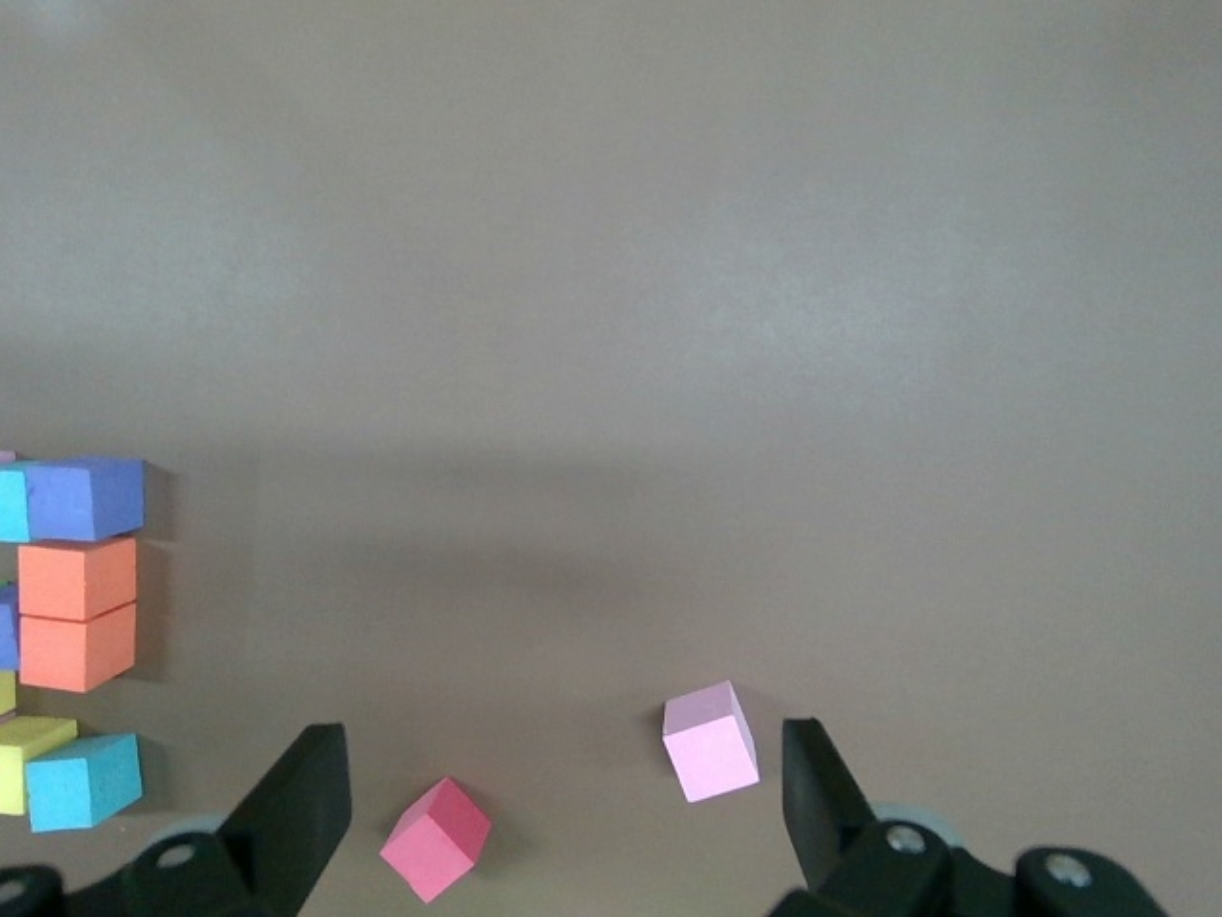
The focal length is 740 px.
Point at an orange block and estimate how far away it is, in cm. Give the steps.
Position in the image: (69, 581)
Edge pixels: (76, 543), (80, 620)
Span in pixels = √((80 − 76)² + (620 − 543)²) = 77 px
Actual span ≈ 6.5 cm
Depth = focal length × actual span / span in pixels = 740 × 6.5 / 77 = 62.5 cm
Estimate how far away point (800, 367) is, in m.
0.597
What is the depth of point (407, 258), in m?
0.617
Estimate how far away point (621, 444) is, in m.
0.618
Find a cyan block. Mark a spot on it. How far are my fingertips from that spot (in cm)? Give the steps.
Where the fingertips would meet: at (566, 730), depth ≈ 16.4 cm
Cyan block: at (83, 782), depth ≈ 64.0 cm
Forward = object depth − fingertip depth = 64.0 − 16.4 = 47.6 cm
Right of the fingertips ≈ -45.4 cm
Down from the fingertips ≈ 22.1 cm
Distance = √(forward² + right² + down²) = √(47.6² + (-45.4)² + 22.1²) = 69.4 cm
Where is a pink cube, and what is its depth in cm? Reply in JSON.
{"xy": [434, 845], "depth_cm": 61.2}
